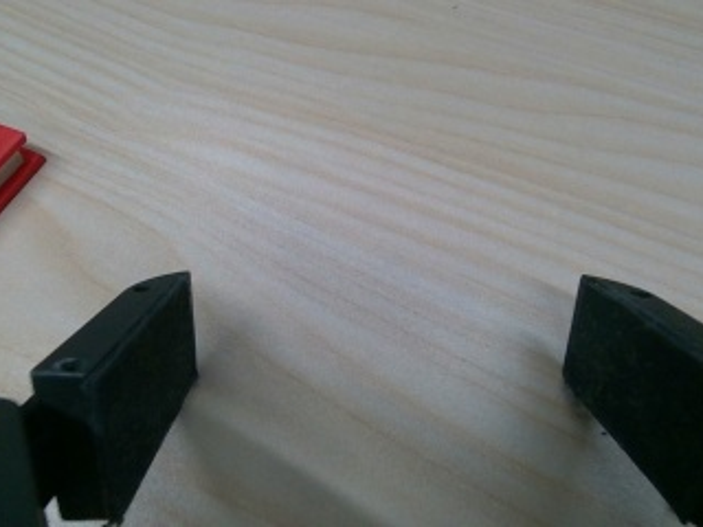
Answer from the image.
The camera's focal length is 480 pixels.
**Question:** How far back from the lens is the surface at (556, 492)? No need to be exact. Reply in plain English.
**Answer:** The surface at (556, 492) sits 0.09 m from the camera.

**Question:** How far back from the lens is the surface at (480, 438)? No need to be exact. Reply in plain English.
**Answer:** The surface at (480, 438) sits 0.10 m from the camera.

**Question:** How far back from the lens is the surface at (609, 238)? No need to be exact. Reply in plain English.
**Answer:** The surface at (609, 238) sits 0.12 m from the camera.

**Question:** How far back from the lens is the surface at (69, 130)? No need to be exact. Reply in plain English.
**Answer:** The surface at (69, 130) sits 0.13 m from the camera.

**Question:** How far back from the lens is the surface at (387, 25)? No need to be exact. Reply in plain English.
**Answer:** The surface at (387, 25) sits 0.16 m from the camera.

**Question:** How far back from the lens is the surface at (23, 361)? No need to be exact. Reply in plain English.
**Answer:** The surface at (23, 361) sits 0.10 m from the camera.

